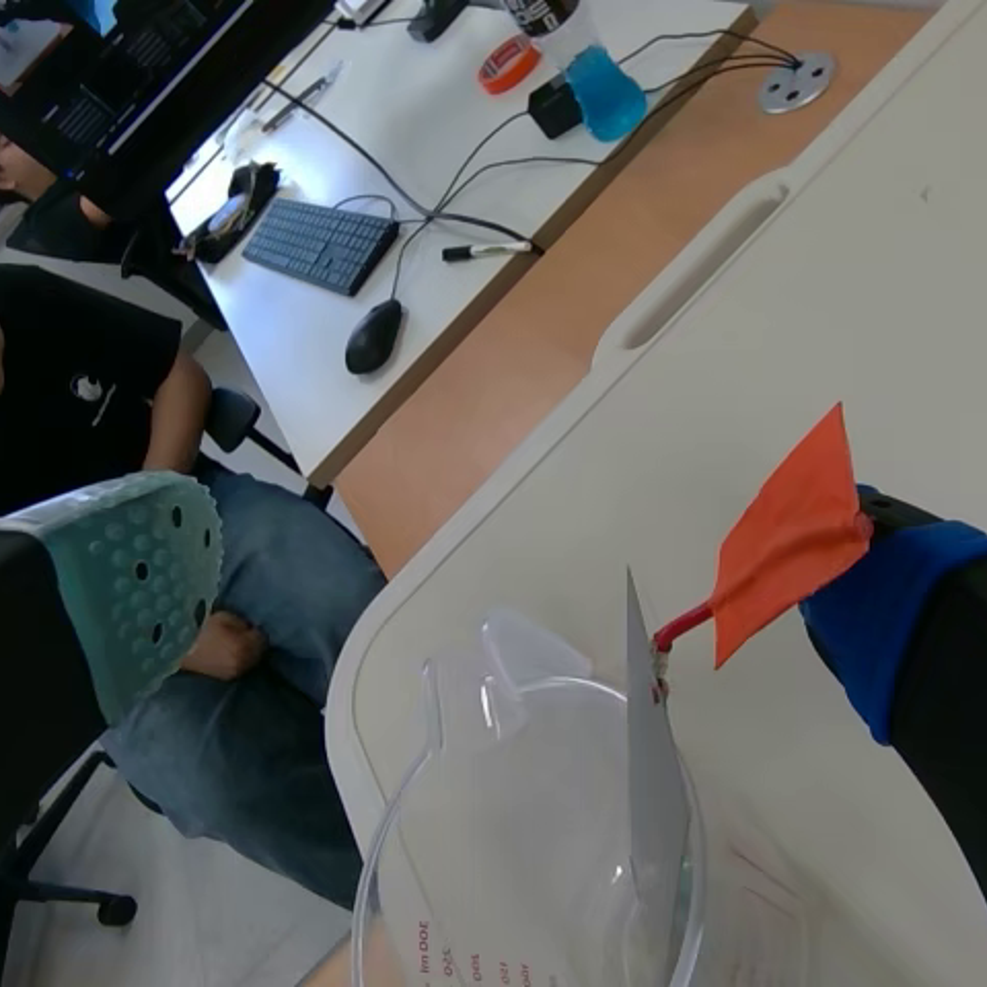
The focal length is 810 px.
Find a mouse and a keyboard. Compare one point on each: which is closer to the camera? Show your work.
Mouse: at (371, 340), depth ≈ 89.3 cm
Keyboard: at (330, 247), depth ≈ 109.7 cm
Depths: 89.3 < 109.7
Answer: mouse
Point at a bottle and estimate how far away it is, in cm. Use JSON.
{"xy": [613, 101], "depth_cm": 84.4}
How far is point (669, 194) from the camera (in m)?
0.776
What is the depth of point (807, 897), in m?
0.227
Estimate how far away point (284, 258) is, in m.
1.168
